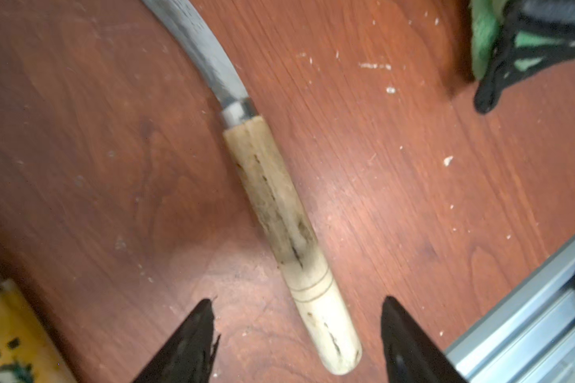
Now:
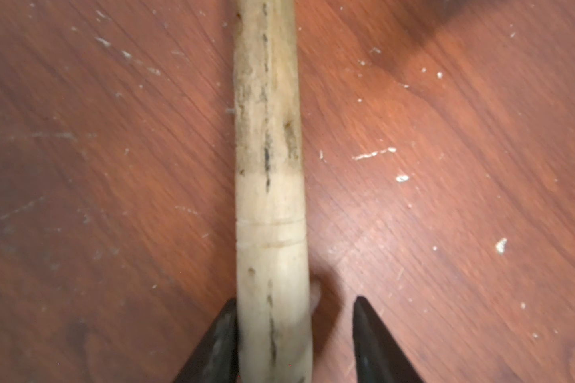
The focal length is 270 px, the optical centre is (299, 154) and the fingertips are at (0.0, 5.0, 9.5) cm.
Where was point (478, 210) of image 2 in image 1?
[438, 130]
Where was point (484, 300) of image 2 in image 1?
[425, 194]
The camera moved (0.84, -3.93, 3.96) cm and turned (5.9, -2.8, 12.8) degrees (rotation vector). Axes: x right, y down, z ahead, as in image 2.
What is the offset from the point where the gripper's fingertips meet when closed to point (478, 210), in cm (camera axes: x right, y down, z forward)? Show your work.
Same point in image 1: (438, 130)
Lens distortion: small
Without the rotation = (438, 130) rotated by (-5.9, 2.8, -12.8) degrees = (448, 125)
Parallax in y = 125 - 210 = -85 px
Pixels from centre = 125 - 154 = -29 px
Depth = (focal length × move down - pixels from centre × move ahead) / parallax = (270 × (-3.93) - (-29) × 3.96) / (-85) = (-1061.1 - (-114.84)) / (-85) = -946.26 / (-85) = 11.1 cm
Right of the camera = (x - centre x) × depth / focal length = (478 - 299) × 11.1 / 270 = 7.4 cm
Down from the camera = (y - centre y) × depth / focal length = (210 - 154) × 11.1 / 270 = 2.3 cm
From the fingertips = (right, down, depth) - fingertips = (7.4, 2.3, 11.1) - (0.0, 5.0, 9.5) = (7.4, -2.7, 1.6) cm
Between the fingers? no
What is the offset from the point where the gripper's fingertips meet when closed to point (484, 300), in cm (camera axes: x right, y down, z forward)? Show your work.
Same point in image 1: (425, 194)
Lens distortion: small
Without the rotation = (425, 194) rotated by (-5.9, 2.8, -12.8) degrees = (453, 192)
Parallax in y = 192 - 300 = -108 px
Pixels from centre = 192 - 154 = 38 px
Depth = (focal length × move down - pixels from centre × move ahead) / parallax = (270 × (-3.93) - 38 × 3.96) / (-108) = (-1061.1 - 150.48) / (-108) = -1211.58 / (-108) = 11.2 cm
Right of the camera ≈ 7.7 cm
Down from the camera ≈ 5.7 cm
From the fingertips = (right, down, depth) - fingertips = (7.7, 5.7, 11.2) - (0.0, 5.0, 9.5) = (7.7, 0.7, 1.7) cm
Between the fingers? no
